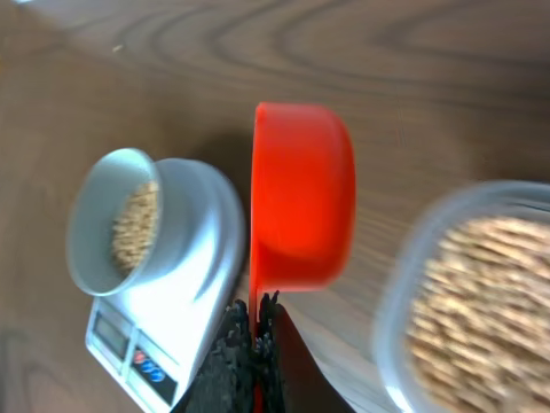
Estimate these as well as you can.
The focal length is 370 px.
Query: What's the spatial distance between pixel 20,255 and pixel 48,122, in centimetres?
Result: 22
Query: Range to pixel 48,122, in centimetres?
Result: 58
Query: How far would I have to move to get from pixel 438,202 to pixel 449,369 in a straight line, in centimetres?
Result: 11
Query: Say the depth of pixel 111,32. Report lengths in centimetres.
Result: 53
